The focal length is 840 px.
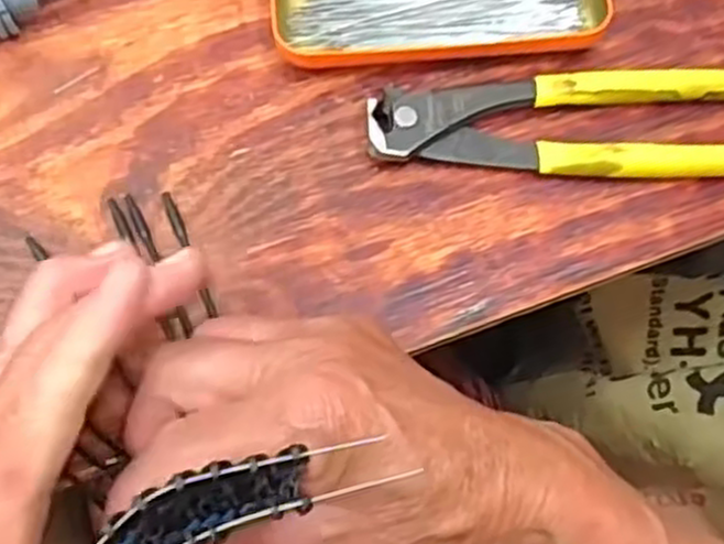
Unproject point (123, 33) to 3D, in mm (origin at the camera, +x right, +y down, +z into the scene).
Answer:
(-103, -104, 366)

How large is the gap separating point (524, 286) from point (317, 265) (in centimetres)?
8.3

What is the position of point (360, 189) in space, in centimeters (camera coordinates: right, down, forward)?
(-0.1, -3.4, 34.4)

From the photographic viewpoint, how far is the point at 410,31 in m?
0.363

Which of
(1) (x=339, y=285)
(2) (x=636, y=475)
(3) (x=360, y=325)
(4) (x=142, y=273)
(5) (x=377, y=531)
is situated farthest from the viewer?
(2) (x=636, y=475)

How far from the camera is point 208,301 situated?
0.326 m

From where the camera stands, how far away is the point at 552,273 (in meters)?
0.339

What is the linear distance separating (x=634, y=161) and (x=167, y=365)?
0.654ft

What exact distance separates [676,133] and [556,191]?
2.45 inches

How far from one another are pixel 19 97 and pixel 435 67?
176mm

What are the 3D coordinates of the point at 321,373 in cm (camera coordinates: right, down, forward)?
(-1.2, 3.1, 26.1)

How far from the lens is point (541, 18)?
0.365 meters

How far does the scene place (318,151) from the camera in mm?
351

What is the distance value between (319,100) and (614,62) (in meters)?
0.133

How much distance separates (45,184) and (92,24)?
3.01 inches

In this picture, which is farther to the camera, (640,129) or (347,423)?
(640,129)

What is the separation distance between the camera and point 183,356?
0.905ft

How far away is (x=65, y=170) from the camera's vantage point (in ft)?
1.134

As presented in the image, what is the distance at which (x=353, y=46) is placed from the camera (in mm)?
358

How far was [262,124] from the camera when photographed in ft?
1.160

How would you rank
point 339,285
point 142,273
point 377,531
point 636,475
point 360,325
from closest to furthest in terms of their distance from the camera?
1. point 142,273
2. point 377,531
3. point 360,325
4. point 339,285
5. point 636,475

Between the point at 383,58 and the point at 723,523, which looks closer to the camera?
the point at 383,58

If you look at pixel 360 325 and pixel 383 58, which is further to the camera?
pixel 383 58
